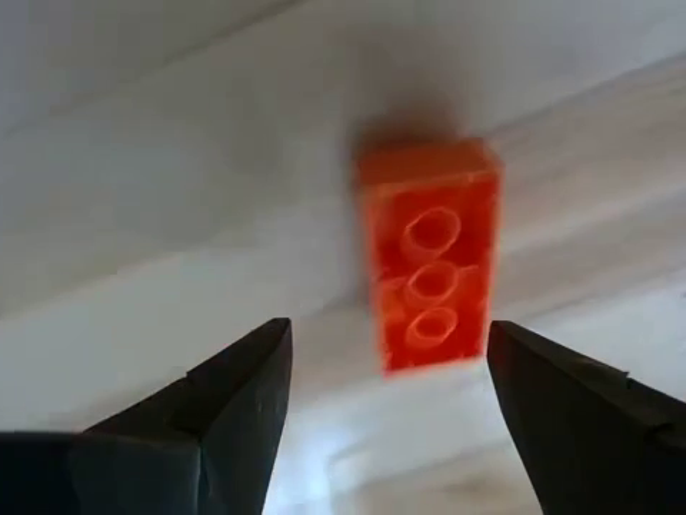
[request] Please tell me the depth of the spot at [516, 462] as seen from the camera. No need to be exact.
[reply] 23 centimetres.
[request] Am I right that the spot at [257, 79] is closer to the camera than the spot at [356, 492], or not? Reply YES or NO.
[reply] YES.
[request] Estimate the distance from the camera to the spot at [12, 73]. No need to be exact.
[reply] 10 centimetres.
